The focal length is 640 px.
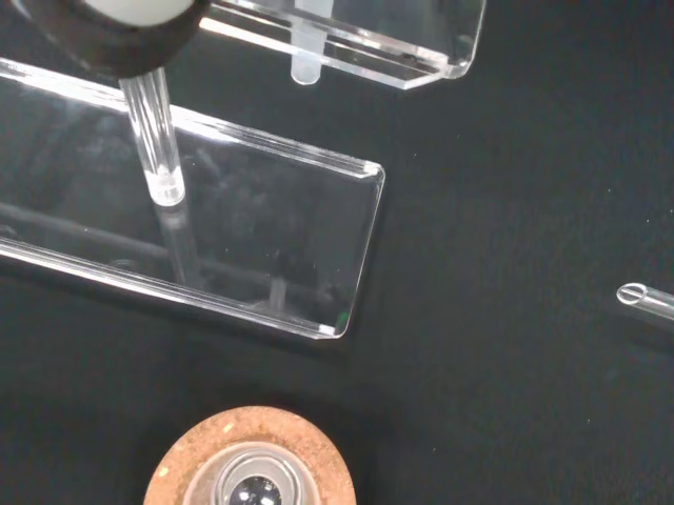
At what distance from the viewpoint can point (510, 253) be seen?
1.069ft

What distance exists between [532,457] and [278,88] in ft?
0.73

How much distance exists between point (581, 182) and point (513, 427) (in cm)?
14.1

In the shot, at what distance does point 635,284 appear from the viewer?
1.074ft

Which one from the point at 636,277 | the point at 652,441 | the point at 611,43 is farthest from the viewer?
the point at 611,43

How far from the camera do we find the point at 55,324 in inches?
11.08

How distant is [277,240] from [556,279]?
0.14 meters

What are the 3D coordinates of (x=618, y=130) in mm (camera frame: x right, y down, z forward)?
(158, -70, 367)

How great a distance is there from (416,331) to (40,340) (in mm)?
166

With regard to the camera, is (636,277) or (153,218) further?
(636,277)

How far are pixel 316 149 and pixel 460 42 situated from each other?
0.20 m

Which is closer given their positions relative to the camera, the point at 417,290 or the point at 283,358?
the point at 283,358

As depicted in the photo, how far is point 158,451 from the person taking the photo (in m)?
0.27

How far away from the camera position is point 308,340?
29.3 centimetres

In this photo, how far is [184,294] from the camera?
0.29 m

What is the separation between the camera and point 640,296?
0.33 m

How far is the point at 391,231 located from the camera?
32.2cm

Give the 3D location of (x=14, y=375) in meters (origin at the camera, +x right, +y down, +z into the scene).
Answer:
(-0.136, 0.051, 0.271)

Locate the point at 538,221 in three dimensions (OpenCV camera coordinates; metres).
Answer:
(0.103, -0.017, 0.336)

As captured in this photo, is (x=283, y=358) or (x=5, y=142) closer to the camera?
(x=283, y=358)

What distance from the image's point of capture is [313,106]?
34.6cm

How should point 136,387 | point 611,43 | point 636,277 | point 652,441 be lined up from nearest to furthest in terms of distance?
point 136,387 → point 652,441 → point 636,277 → point 611,43

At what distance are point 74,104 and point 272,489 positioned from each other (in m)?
0.21
